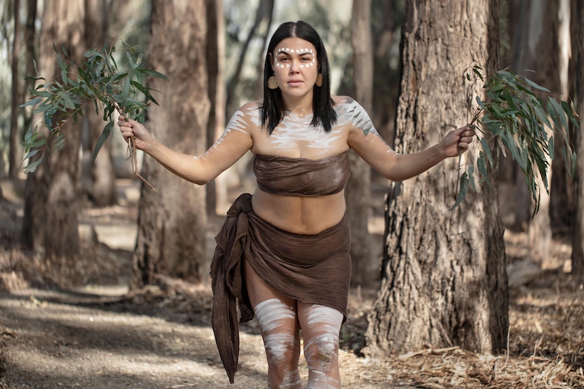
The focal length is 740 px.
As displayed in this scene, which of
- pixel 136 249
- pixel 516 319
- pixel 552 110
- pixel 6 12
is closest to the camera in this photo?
pixel 552 110

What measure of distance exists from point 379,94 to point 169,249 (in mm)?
17214

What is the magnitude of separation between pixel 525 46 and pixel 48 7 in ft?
29.0

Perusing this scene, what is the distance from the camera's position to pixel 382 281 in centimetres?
591

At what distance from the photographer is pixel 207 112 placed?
938 cm

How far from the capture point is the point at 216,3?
17953 millimetres

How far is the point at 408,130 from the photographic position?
18.8ft

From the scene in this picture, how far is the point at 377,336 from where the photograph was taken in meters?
5.84

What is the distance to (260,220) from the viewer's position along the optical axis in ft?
13.6

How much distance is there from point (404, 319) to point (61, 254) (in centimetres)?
684

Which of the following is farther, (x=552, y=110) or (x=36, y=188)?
(x=36, y=188)

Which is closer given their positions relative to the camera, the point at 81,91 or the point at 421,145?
the point at 81,91

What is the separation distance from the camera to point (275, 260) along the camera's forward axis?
405 centimetres

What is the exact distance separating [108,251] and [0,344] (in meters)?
7.47

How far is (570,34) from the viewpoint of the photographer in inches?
476

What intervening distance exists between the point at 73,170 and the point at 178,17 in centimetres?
319

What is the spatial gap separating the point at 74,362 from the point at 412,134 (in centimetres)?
317

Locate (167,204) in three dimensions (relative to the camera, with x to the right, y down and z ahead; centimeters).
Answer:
(-150, 12, 899)

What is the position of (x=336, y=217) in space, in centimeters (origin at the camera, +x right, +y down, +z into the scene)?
(25, 13, 411)

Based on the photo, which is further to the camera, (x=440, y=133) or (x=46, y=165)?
(x=46, y=165)

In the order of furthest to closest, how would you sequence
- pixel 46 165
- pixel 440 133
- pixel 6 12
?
pixel 6 12, pixel 46 165, pixel 440 133

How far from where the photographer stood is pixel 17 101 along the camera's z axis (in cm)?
1944

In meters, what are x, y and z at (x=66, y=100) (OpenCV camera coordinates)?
(-1.19, -0.49, 3.91)
